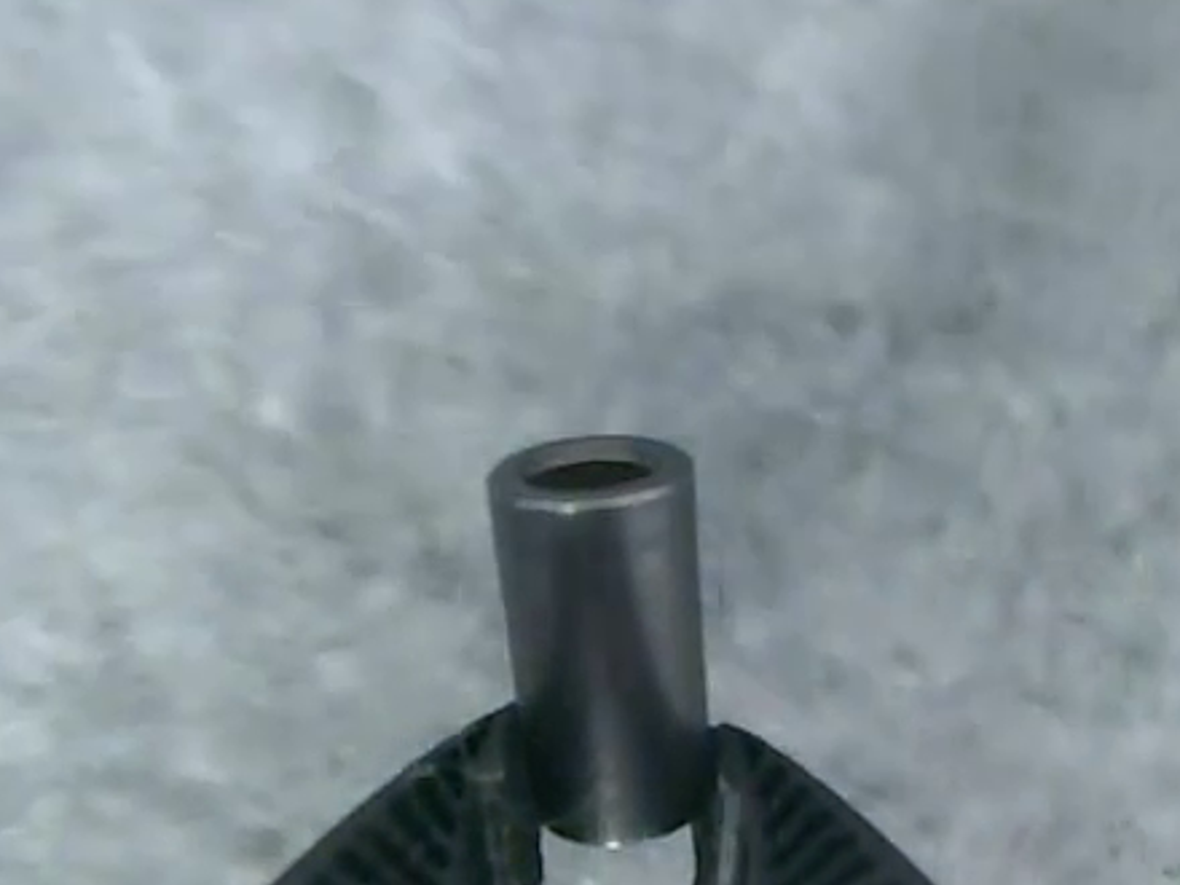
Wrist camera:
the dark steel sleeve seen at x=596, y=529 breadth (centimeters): 1.7
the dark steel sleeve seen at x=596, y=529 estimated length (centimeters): 3.9
